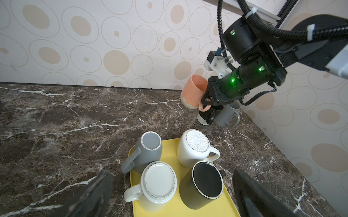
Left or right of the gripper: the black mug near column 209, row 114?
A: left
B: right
B
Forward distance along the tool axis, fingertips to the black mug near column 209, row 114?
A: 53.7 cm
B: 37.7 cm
B
